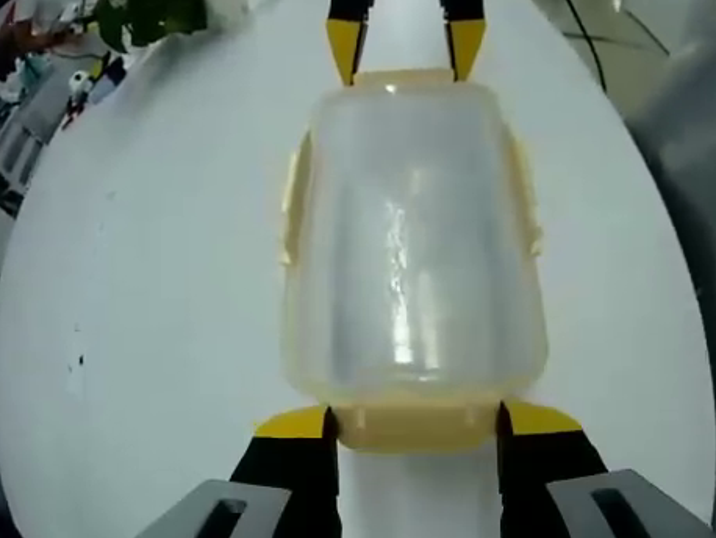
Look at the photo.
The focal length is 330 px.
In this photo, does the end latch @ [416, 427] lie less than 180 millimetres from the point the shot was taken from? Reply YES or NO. YES
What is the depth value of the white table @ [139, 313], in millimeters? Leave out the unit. 262
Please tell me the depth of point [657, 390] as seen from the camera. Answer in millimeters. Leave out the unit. 147
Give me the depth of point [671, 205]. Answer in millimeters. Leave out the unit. 202
